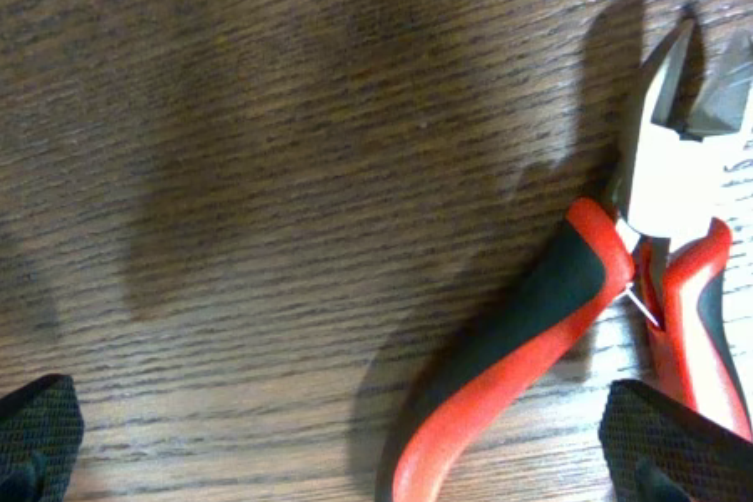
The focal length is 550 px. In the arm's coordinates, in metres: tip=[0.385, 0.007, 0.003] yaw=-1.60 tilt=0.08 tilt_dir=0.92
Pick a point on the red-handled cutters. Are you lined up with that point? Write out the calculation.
Red-handled cutters: pixel (666, 184)
Where the gripper would land: (343, 357)
Offset right in the image ≈ 0.048 m
Offset up in the image ≈ 0.041 m
Image right, in the arm's axes = (cos(yaw), sin(yaw)) = (cos(-1.60), sin(-1.60)) = (-0.029, -1.000)
Image up, in the arm's axes = (-sin(yaw), cos(yaw)) = (1.000, -0.029)
Move = offset right · image right + offset up · image up = 0.048 · (-0.029, -1.000) + 0.041 · (1.000, -0.029) = (0.040, -0.049) m
Goal = tip + move = (0.385, 0.007) + (0.040, -0.049) = (0.425, -0.042) m
Length of the move = √(0.040² + (-0.049)²) = 0.063 m
Lined up (within 0.02 m)? 0.063 ≥ 0.02, so no
